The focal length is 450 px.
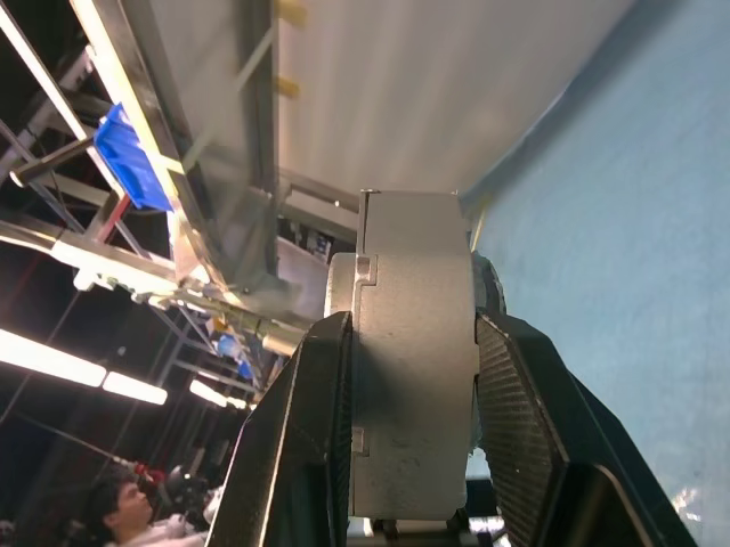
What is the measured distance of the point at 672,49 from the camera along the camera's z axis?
481 mm

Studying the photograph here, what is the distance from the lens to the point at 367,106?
87.1 cm

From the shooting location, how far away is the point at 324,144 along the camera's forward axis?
0.949m

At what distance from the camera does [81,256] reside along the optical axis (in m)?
0.943

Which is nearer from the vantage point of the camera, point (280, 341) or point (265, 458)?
point (265, 458)

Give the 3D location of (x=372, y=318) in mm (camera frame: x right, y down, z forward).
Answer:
(3, 10, 95)

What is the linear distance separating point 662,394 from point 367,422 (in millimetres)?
335

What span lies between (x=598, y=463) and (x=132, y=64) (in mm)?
489

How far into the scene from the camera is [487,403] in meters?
0.086

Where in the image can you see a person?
(115, 501)

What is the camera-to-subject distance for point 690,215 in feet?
1.206

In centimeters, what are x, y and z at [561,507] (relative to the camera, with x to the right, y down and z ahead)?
(2.8, 3.3, 6.1)

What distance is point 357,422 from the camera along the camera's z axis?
0.093 meters

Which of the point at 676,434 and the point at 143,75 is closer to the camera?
the point at 676,434

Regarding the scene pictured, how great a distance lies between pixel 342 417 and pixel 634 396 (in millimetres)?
377

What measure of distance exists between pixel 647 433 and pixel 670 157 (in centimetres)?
25.8

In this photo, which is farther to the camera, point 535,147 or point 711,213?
point 535,147

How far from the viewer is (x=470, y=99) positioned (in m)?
0.856
